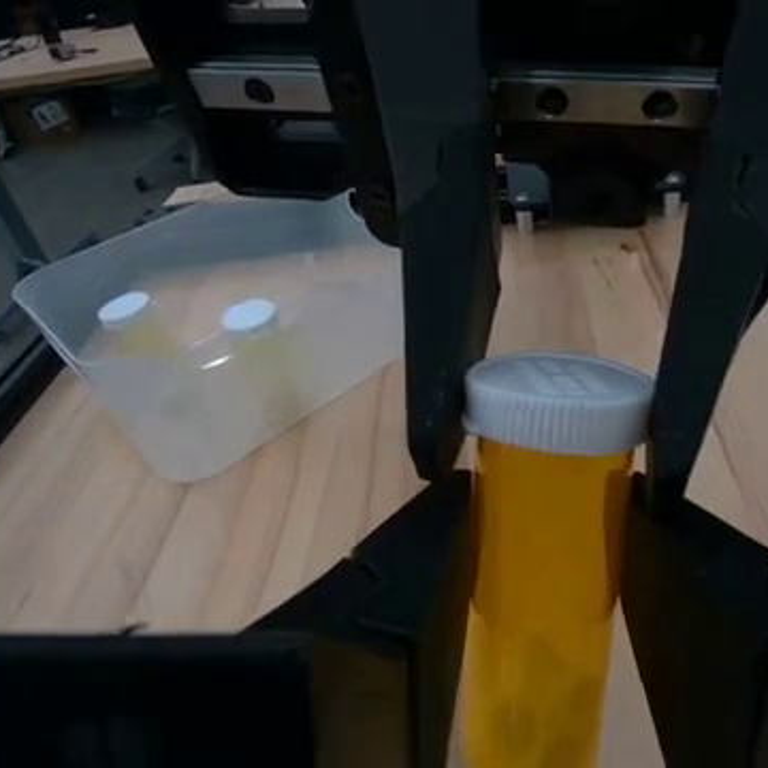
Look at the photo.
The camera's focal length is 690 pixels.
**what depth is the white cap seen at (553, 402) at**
It's roughly 88 millimetres from the lens.

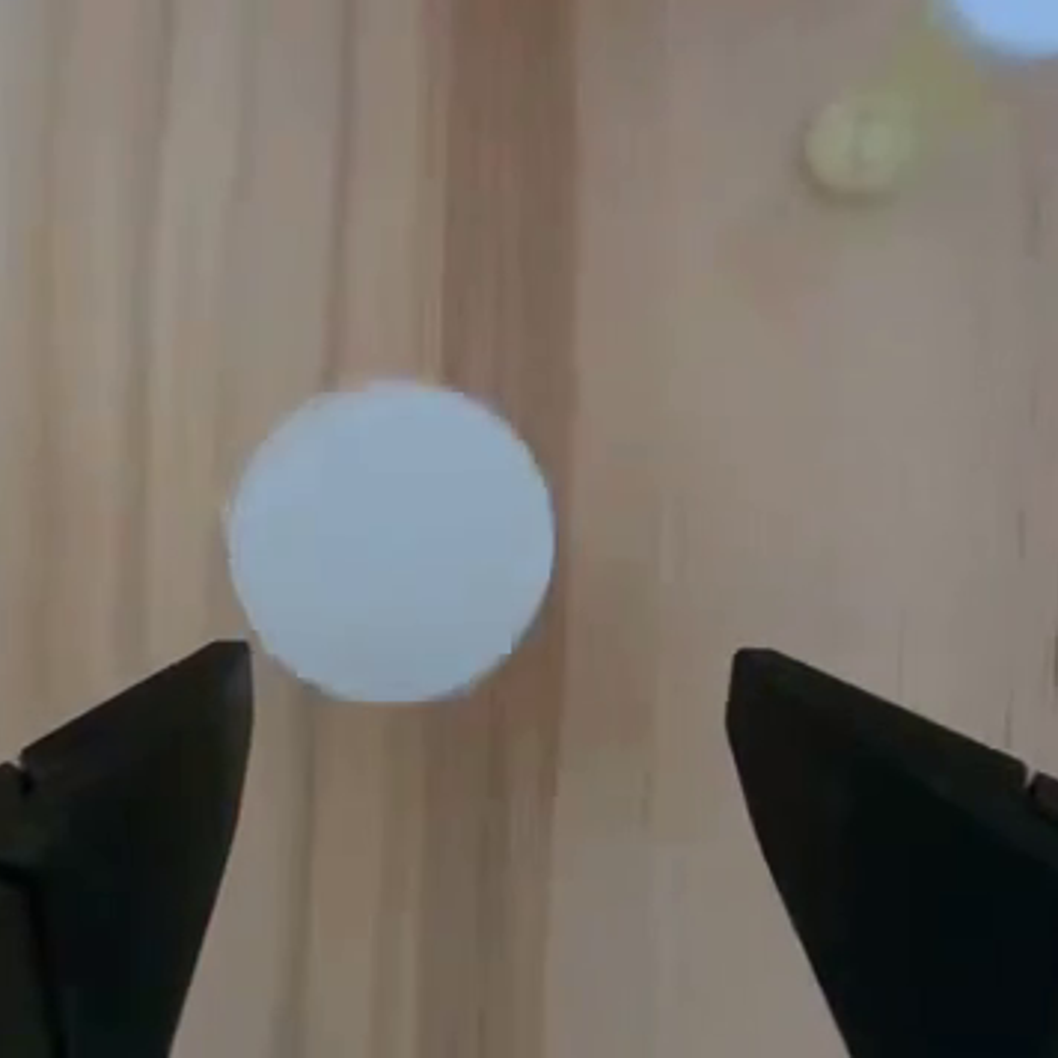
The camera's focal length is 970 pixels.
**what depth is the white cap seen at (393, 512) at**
It's roughly 130 millimetres from the lens.

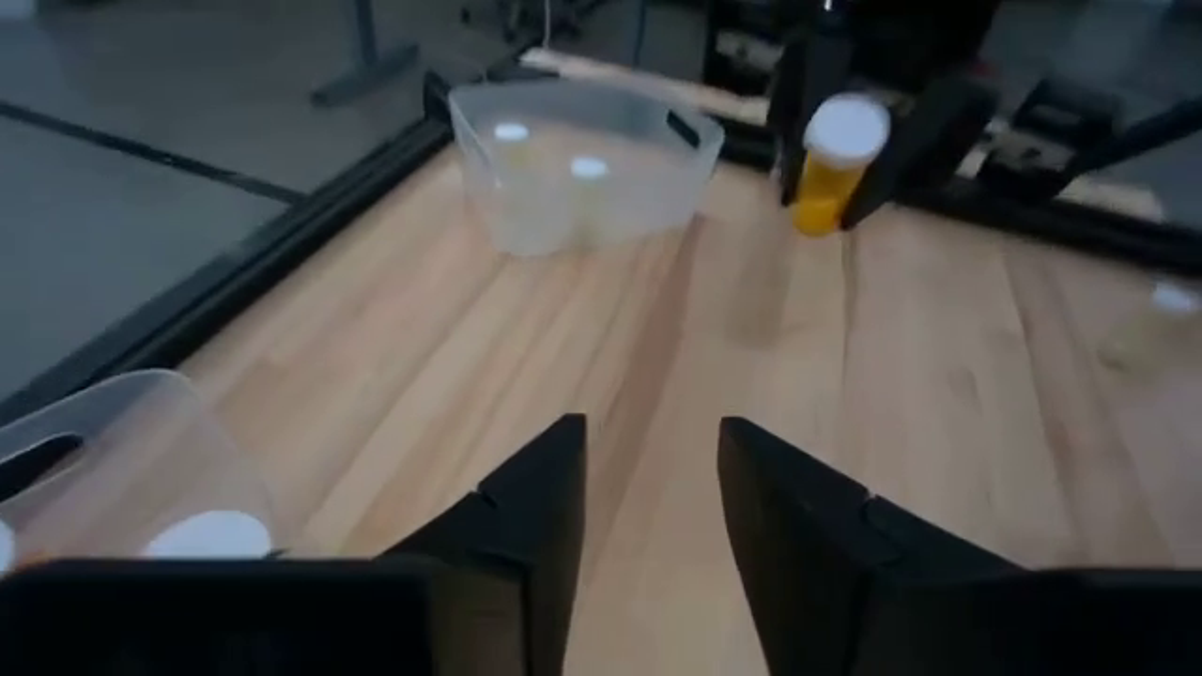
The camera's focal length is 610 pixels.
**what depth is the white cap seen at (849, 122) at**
It's roughly 216 millimetres from the lens.

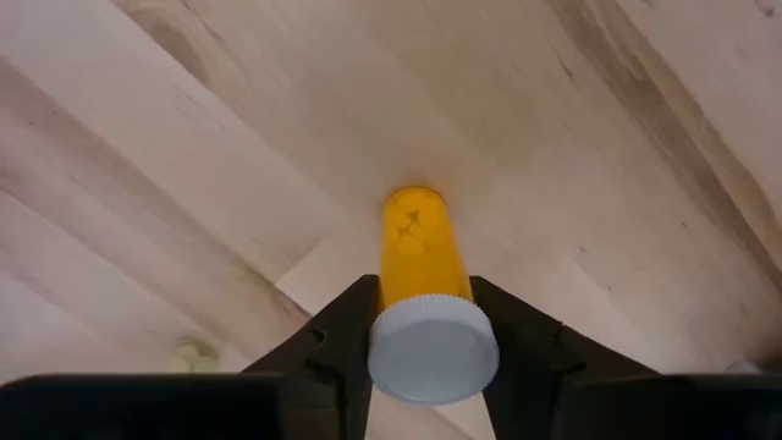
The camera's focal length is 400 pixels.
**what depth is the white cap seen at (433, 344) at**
It's roughly 70 millimetres from the lens.

